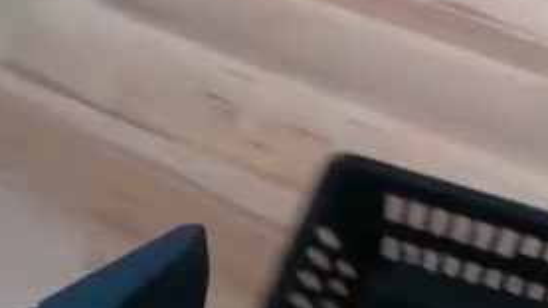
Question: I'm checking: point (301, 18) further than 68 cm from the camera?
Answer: No

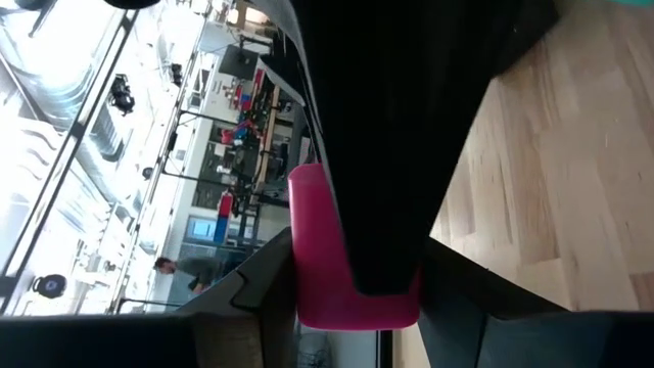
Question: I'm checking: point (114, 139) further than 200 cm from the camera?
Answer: Yes

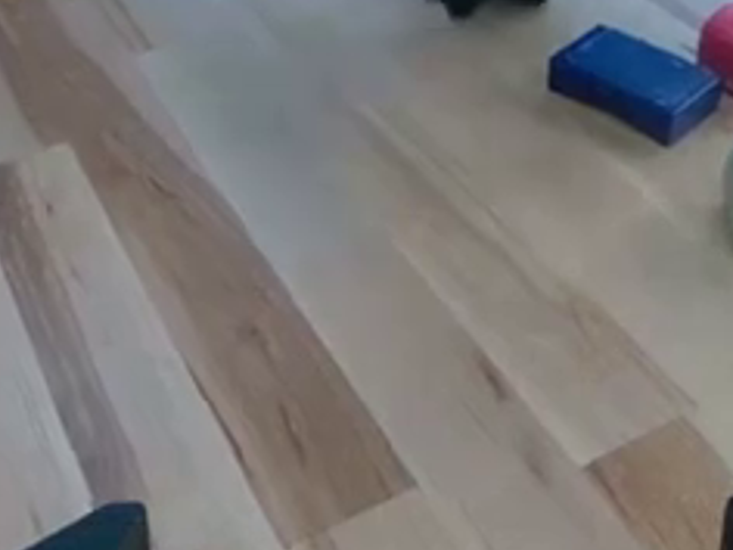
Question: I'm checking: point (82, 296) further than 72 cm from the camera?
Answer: No

